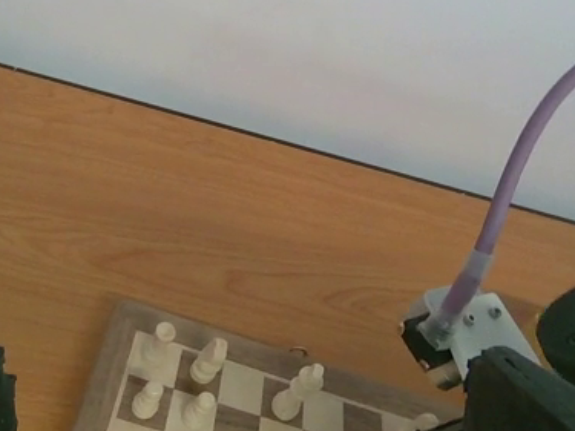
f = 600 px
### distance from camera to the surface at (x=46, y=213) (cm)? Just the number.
47

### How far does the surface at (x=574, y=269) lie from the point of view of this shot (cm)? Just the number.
74

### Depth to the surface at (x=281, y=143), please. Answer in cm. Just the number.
70

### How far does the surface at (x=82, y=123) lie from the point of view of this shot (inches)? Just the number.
22

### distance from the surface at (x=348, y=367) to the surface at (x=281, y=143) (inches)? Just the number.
11

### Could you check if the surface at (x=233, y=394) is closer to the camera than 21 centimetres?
no

